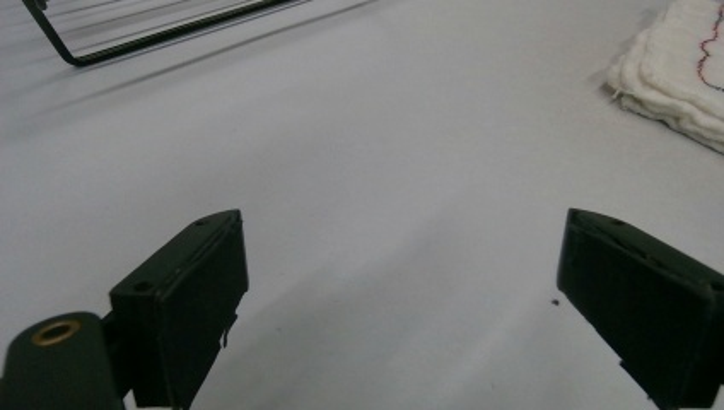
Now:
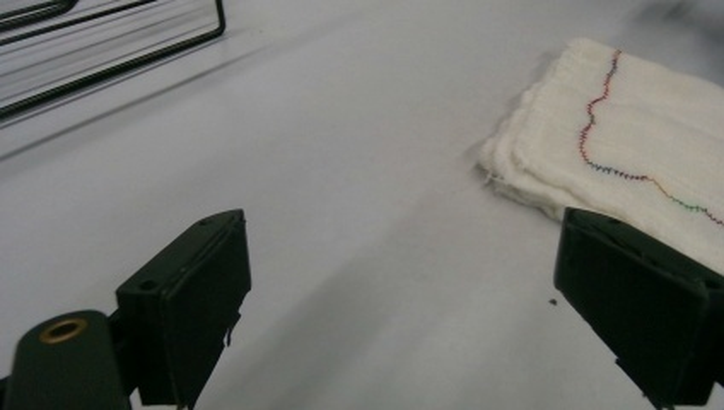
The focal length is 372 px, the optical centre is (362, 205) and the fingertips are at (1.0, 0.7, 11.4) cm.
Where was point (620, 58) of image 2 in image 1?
out of view
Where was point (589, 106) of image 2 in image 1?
[702, 44]
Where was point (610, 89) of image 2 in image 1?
[719, 33]
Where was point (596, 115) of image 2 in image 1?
[710, 51]
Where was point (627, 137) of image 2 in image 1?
out of view
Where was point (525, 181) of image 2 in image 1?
[652, 95]
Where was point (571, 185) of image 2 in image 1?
[695, 98]
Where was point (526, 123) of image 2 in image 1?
[648, 52]
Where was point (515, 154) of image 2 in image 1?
[642, 73]
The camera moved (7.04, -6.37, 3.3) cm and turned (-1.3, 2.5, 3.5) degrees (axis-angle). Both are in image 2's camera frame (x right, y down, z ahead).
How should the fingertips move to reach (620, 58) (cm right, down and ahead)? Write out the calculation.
In image 1: out of view, so can't triangulate
Estimated depth ≈ 23.4 cm
Right of the camera ≈ 16.4 cm
Down from the camera ≈ -9.3 cm
From the fingertips = (right, down, depth) - fingertips = (16.4, -9.3, 23.4) - (1.0, 0.7, 11.4) = (15.4, -10.0, 12.0) cm
Between the fingers? no
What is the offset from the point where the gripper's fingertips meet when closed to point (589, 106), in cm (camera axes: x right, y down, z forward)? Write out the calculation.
In image 1: (702, 44)
Lens distortion: small
Corrected for the turn = (702, 44) rotated by (1.3, -2.5, -3.5) degrees = (666, 21)
Shift in y = 21 - 106 = -85 px
Pixels from centre = 21 - 205 = -184 px
Depth = (focal length × move down - pixels from centre × move ahead) / shift = (372 × (-6.37) - (-184) × 3.3) / (-85) = (-2369.64 - (-607.2)) / (-85) = -1762.44 / (-85) = 20.7 cm
Right of the camera ≈ 12.8 cm
Down from the camera ≈ -5.5 cm
From the fingertips = (right, down, depth) - fingertips = (12.8, -5.5, 20.7) - (1.0, 0.7, 11.4) = (11.8, -6.2, 9.3) cm
Between the fingers? no
